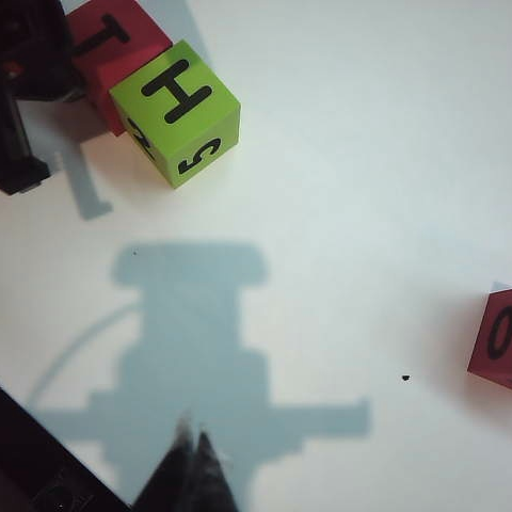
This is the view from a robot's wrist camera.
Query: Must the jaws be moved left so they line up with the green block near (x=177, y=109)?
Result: yes
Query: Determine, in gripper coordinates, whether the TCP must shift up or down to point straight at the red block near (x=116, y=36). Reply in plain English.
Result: To aim directly at the red block near (x=116, y=36), the end effector must shift, in its own frame, up.
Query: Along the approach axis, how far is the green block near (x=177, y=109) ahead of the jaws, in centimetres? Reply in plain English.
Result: Along where the gripper points, the separation between its tips and the green block near (x=177, y=109) is 20.2 centimetres.
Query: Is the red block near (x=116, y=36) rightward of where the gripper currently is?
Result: no
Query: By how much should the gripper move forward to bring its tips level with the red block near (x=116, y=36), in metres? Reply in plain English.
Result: Depth-wise, along the approach, the red block near (x=116, y=36) lies in front of the fingers by 0.228 metres.
